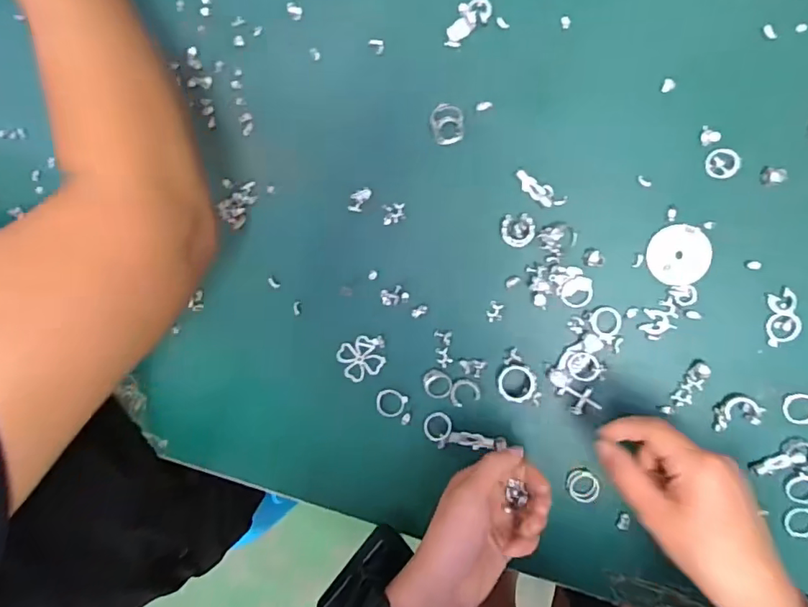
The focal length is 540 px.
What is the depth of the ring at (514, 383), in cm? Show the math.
Edges: (497, 383), (537, 383)
Physical size ≈ 3.0 cm
Size in pixels = 537 - 497 = 40 px
Depth = focal length · physical size / size in pixels = 540 · 3.0 / 40 = 40.5 cm
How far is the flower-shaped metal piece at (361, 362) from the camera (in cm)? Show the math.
Edges: (335, 359), (386, 359)
Physical size ≈ 4.0 cm
Size in pixels = 386 - 335 = 51 px
Depth = focal length · physical size / size in pixels = 540 · 4.0 / 51 = 42.4 cm
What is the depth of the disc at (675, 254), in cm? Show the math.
Edges: (645, 254), (712, 254)
Physical size ≈ 4.9 cm
Size in pixels = 712 - 645 = 67 px
Depth = focal length · physical size / size in pixels = 540 · 4.9 / 67 = 39.5 cm
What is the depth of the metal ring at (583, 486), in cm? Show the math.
Edges: (583, 468), (583, 503)
Physical size ≈ 2.7 cm
Size in pixels = 503 - 468 = 35 px
Depth = focal length · physical size / size in pixels = 540 · 2.7 / 35 = 41.7 cm
